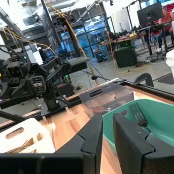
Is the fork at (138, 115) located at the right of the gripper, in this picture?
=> yep
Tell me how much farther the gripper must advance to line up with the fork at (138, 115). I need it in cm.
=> 27.6 cm
